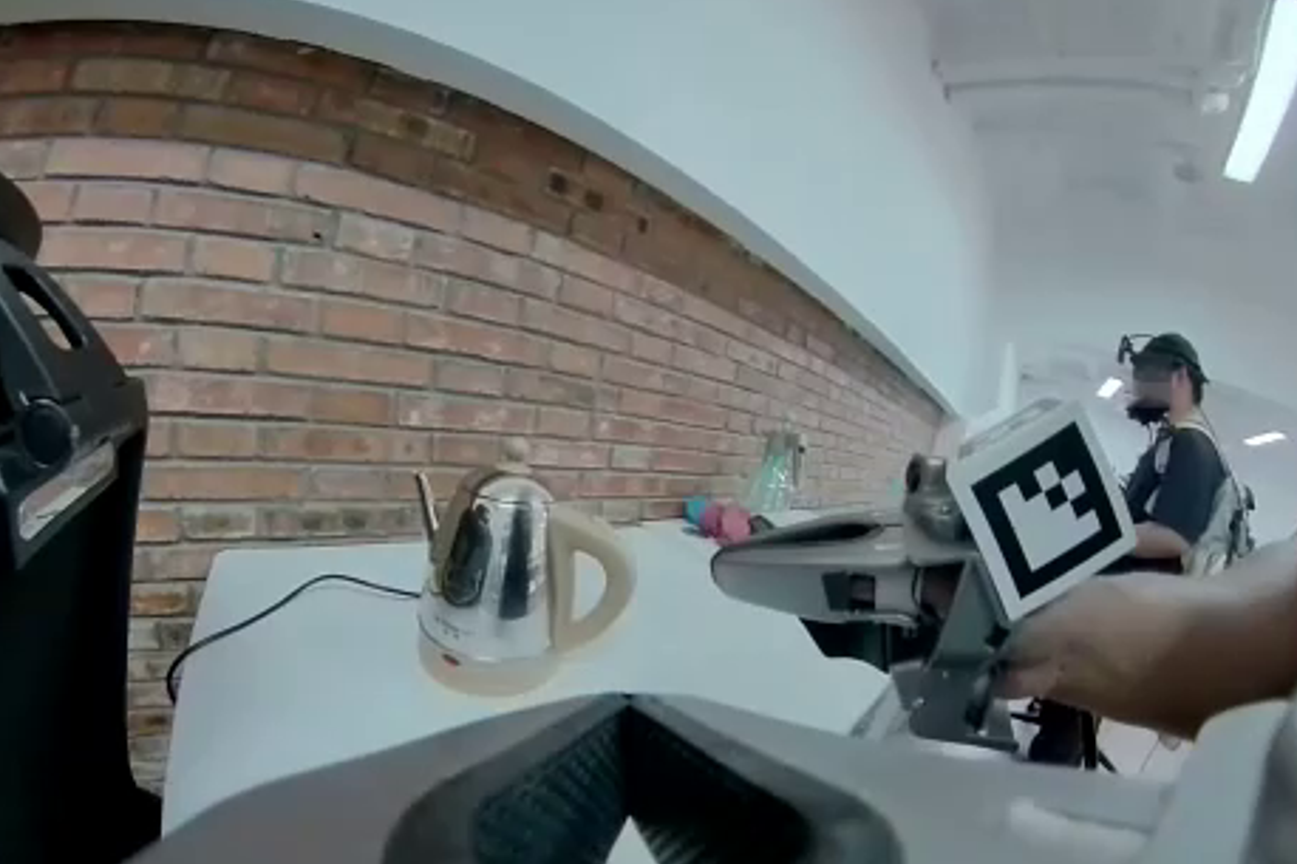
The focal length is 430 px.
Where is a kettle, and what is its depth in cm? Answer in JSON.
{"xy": [496, 601], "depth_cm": 37.8}
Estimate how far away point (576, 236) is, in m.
0.70
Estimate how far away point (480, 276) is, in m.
0.62
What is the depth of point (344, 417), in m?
0.55
